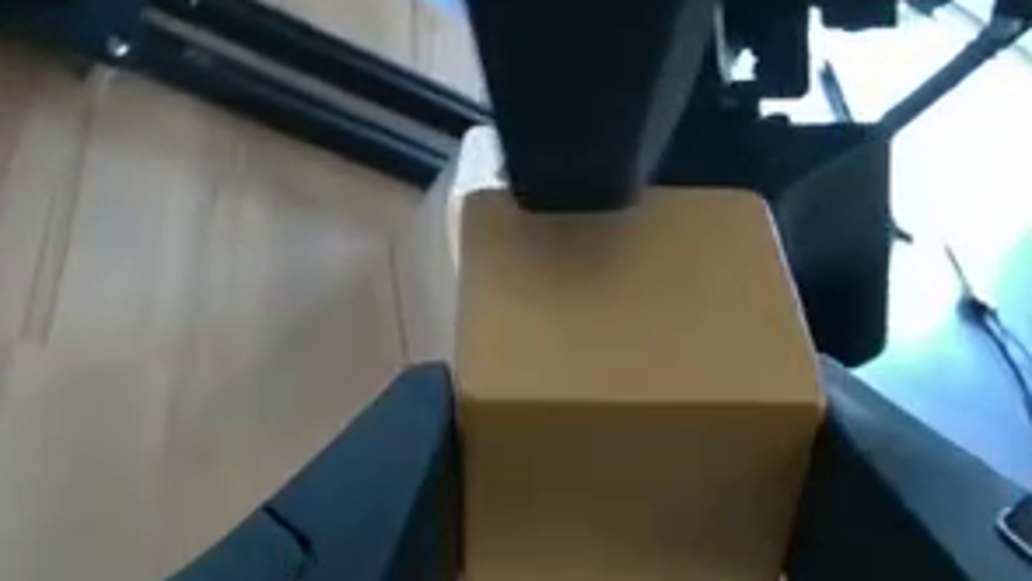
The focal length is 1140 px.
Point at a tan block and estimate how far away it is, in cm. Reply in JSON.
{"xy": [638, 376], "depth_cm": 9.2}
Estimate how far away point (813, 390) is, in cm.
9.1
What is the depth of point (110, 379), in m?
0.457
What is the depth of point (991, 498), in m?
0.076
